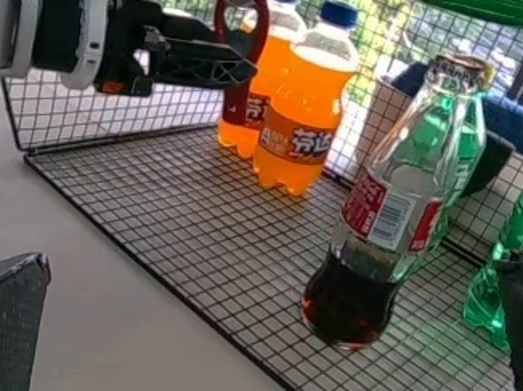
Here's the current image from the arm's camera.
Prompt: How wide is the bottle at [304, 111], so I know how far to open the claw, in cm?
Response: 5

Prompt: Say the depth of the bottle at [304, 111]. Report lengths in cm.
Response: 48

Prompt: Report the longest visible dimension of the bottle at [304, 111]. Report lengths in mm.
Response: 146

